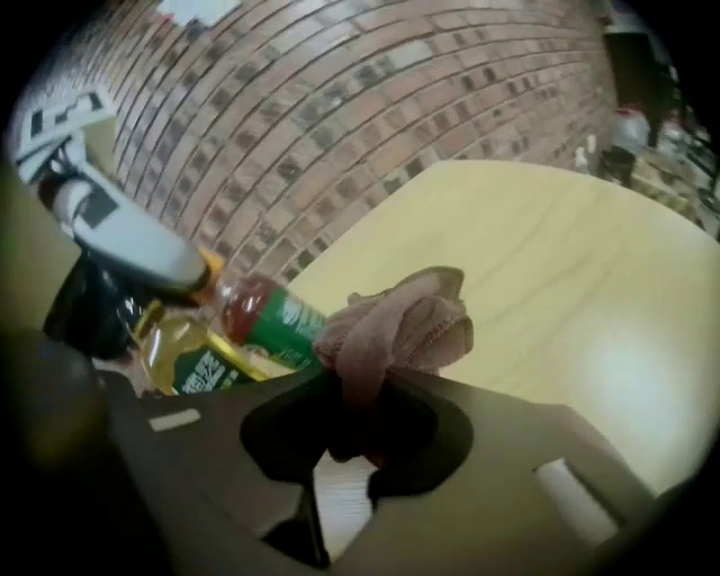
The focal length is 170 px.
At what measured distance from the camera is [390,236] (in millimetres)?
258

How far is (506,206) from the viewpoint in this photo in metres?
0.141

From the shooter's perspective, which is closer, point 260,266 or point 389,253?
point 389,253

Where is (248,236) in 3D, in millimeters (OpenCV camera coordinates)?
(-283, -114, 378)

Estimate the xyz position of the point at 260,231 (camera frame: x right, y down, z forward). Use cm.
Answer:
(-24.7, -12.5, 37.7)

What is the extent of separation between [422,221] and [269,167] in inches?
13.33

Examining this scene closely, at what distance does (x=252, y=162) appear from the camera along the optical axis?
0.289 meters

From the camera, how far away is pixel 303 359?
0.098 metres

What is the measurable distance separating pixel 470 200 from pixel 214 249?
0.566m

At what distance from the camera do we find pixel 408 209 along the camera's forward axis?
0.278 m

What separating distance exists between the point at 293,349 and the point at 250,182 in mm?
400

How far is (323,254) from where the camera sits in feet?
1.388

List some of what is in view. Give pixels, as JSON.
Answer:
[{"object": "bunched brownish-pink fabric cloth", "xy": [405, 320]}, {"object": "green label", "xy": [264, 315]}]

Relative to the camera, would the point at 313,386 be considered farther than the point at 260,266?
No

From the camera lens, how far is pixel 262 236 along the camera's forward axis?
1.269 feet

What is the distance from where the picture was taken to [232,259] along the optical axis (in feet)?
1.305

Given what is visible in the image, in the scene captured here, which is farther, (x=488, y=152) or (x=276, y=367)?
(x=488, y=152)

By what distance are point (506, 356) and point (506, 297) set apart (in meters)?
0.042
